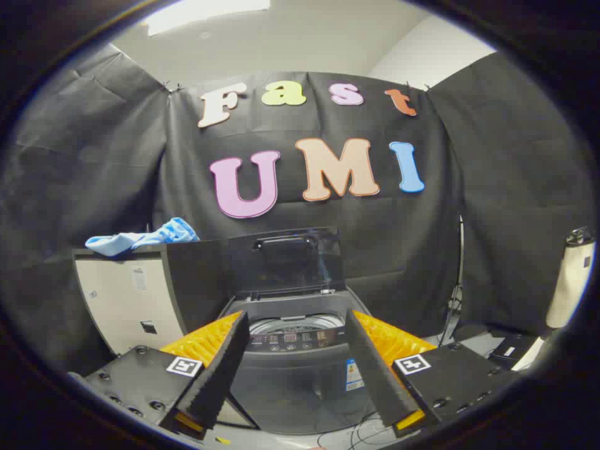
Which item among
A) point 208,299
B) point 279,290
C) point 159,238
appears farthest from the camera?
point 279,290

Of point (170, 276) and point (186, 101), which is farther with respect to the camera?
point (186, 101)

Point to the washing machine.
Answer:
(297, 350)

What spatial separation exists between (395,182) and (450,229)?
0.40 metres

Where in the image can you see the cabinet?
(131, 300)

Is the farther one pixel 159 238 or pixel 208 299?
pixel 208 299

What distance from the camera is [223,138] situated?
83.0 centimetres

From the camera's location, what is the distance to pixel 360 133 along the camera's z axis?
836 mm

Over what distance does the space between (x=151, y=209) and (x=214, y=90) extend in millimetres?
818

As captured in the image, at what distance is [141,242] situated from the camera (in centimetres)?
31.1

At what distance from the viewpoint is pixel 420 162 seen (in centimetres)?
83.7

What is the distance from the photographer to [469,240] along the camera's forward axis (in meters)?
0.78

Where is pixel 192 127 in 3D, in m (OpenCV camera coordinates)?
(-0.551, -0.579, 0.833)

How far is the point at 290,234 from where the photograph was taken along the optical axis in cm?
61.3

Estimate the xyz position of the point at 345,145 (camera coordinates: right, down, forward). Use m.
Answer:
(0.197, -0.402, 0.821)

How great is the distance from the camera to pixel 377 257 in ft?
2.63

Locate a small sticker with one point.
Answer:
[354,374]

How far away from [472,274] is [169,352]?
1196 mm

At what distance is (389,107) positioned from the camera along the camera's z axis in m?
0.86

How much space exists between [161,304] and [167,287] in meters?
0.05
